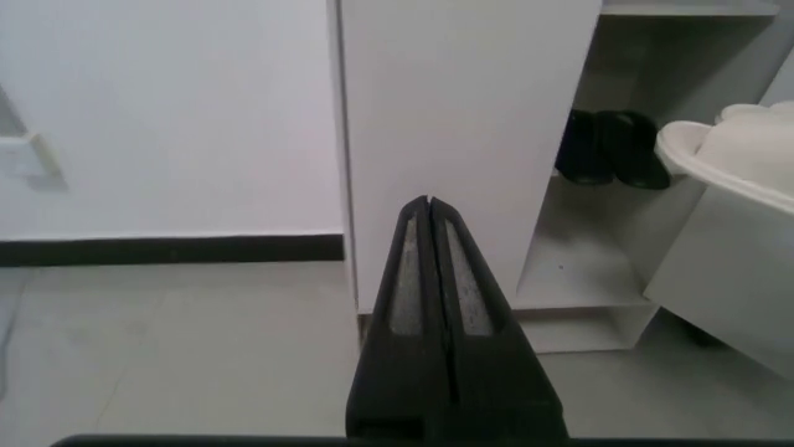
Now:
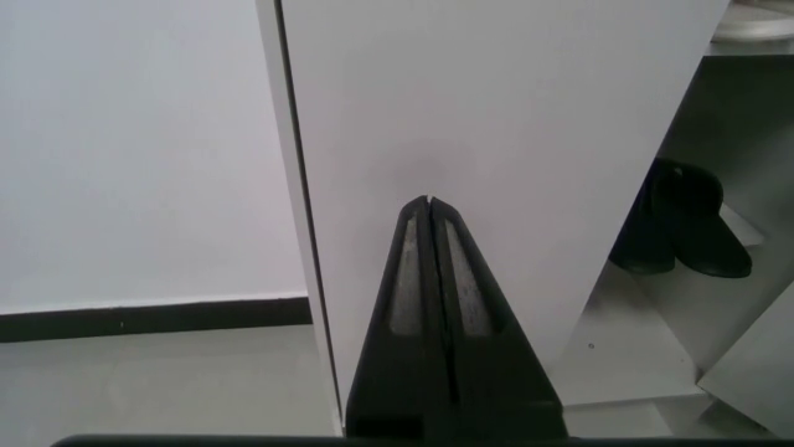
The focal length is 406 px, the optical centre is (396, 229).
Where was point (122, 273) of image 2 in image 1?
[182, 207]
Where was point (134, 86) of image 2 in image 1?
[211, 47]
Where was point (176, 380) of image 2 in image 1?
[222, 297]
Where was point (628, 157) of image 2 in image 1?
[560, 78]
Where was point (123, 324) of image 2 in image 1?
[178, 253]
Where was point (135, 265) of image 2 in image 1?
[194, 199]
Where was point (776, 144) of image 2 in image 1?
[692, 96]
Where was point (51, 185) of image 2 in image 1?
[138, 127]
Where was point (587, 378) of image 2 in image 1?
[555, 288]
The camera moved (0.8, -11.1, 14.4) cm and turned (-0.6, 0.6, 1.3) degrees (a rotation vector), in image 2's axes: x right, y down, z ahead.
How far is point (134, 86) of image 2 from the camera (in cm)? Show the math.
In image 1: (211, 47)
Lens distortion: small
With the camera's turn undone = (211, 47) rotated by (0.6, -0.6, -1.3) degrees = (201, 45)
Parallax in x = 201 - 134 = 67 px
Pixels from centre = 201 - 396 = -195 px
Depth = (focal length * move right - pixels from centre * move ahead) / parallax = (406 * 0.8 - (-195) * 14.4) / 67 = (324.8 - (-2808)) / 67 = 3132.8 / 67 = 46.8 cm
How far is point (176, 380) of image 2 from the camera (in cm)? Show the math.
In image 1: (222, 297)
Lens distortion: small
With the camera's turn undone = (222, 297) rotated by (0.6, -0.6, -1.3) degrees = (219, 297)
Parallax in y = 297 - 380 = -83 px
Pixels from centre = 297 - 229 = 68 px
Depth = (focal length * move down - pixels from centre * move ahead) / parallax = (406 * (-11.1) - 68 * 14.4) / (-83) = (-4506.6 - 979.2) / (-83) = -5485.8 / (-83) = 66.1 cm
